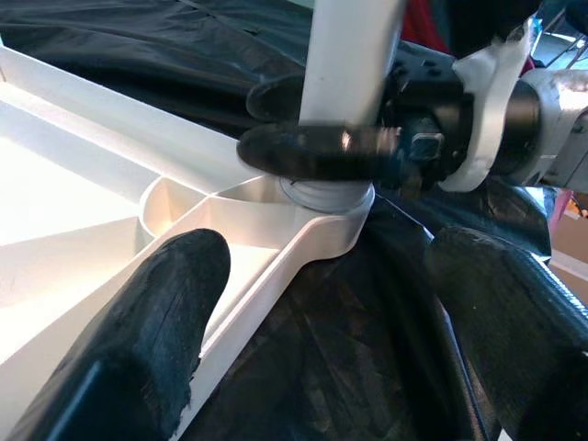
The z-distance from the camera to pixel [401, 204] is 23.3 centimeters.
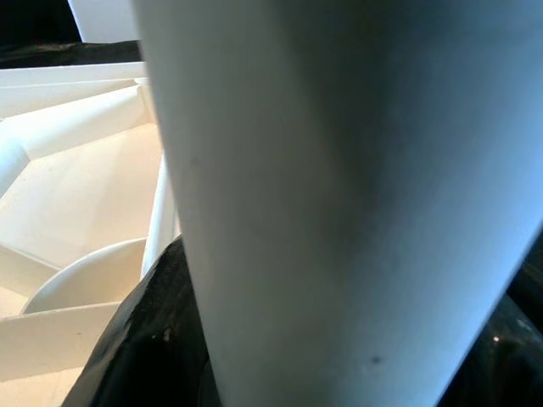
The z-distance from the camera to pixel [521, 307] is 6.1 centimeters.
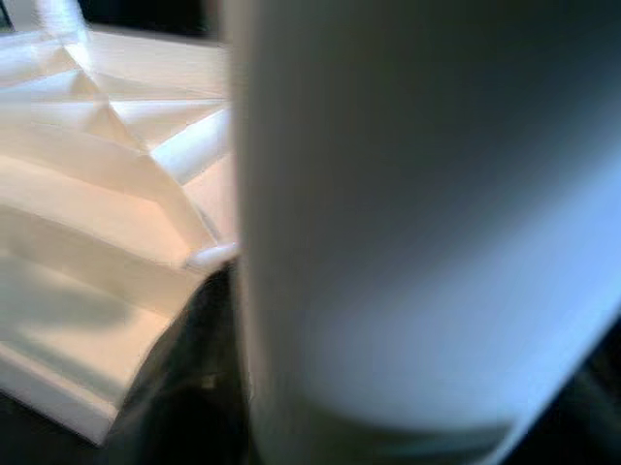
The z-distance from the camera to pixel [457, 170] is 4.3 centimeters.
